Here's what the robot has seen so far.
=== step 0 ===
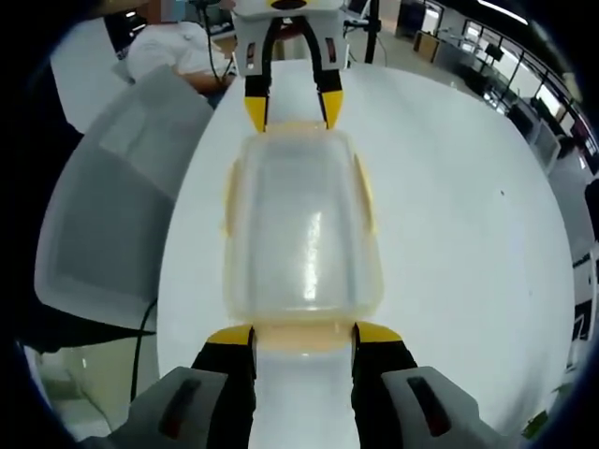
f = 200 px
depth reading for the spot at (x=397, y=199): 235 mm
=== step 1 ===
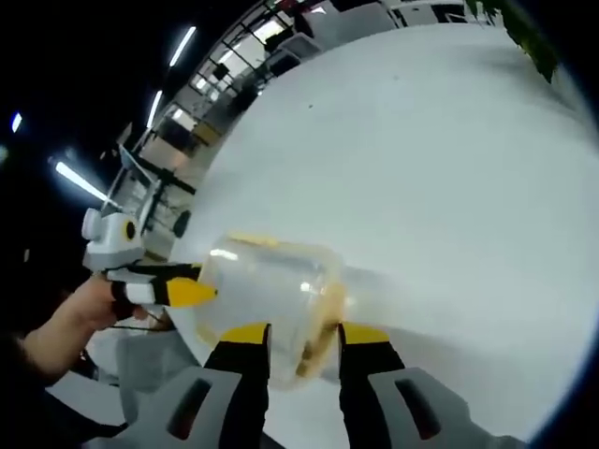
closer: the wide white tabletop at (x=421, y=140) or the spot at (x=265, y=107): the wide white tabletop at (x=421, y=140)
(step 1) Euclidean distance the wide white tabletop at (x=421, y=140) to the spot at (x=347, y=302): 205 mm
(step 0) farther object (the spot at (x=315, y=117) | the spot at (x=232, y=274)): the spot at (x=315, y=117)
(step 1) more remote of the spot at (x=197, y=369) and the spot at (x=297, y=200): the spot at (x=297, y=200)
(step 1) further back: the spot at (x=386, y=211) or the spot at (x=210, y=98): the spot at (x=210, y=98)
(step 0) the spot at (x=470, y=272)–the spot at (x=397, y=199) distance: 149 mm
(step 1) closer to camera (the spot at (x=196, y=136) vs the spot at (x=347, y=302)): the spot at (x=347, y=302)
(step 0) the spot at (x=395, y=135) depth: 286 mm
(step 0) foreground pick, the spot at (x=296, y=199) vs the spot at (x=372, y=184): the spot at (x=296, y=199)
